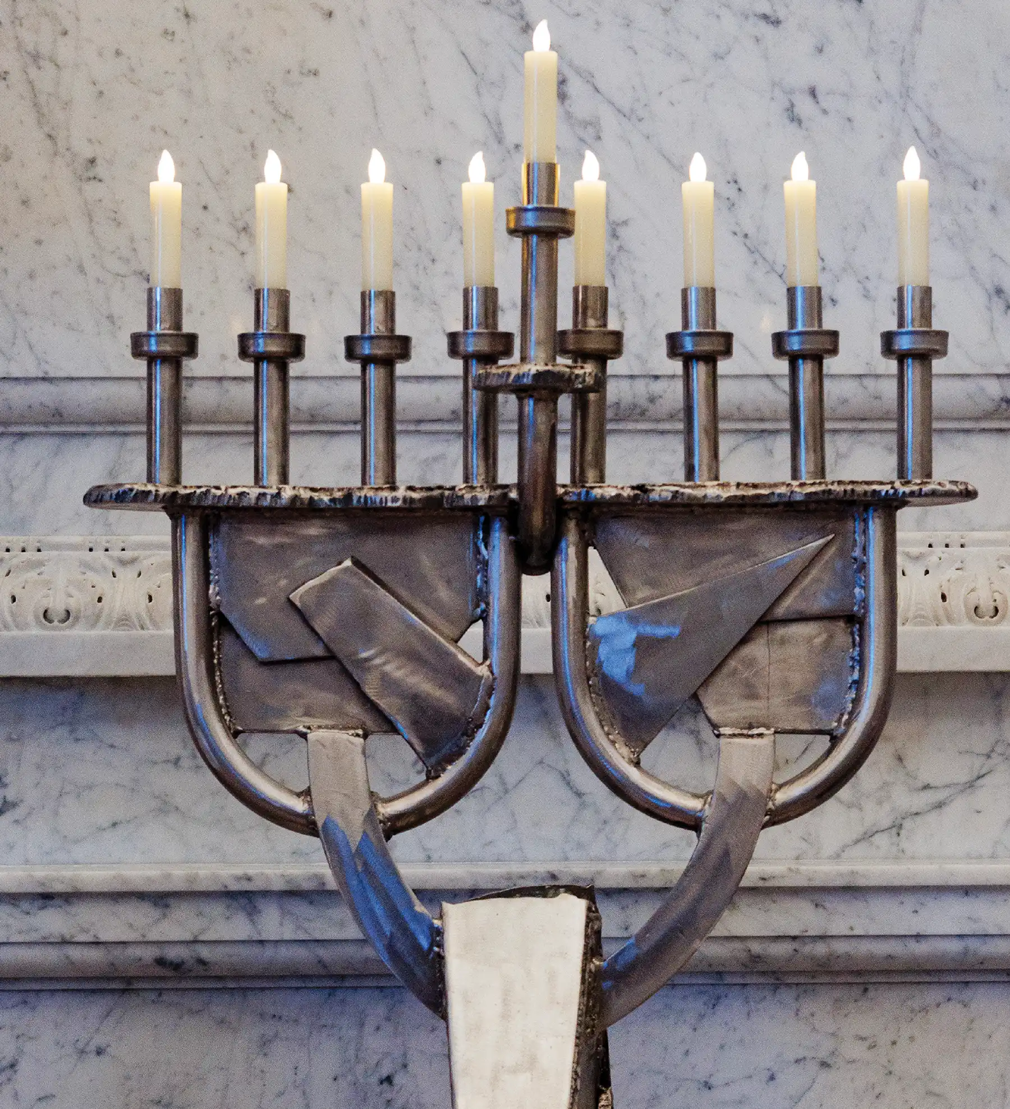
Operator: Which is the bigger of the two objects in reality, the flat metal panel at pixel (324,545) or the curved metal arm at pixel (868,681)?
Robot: the curved metal arm
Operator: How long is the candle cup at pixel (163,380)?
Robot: 0.5 ft
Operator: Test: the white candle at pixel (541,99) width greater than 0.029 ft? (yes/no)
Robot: yes
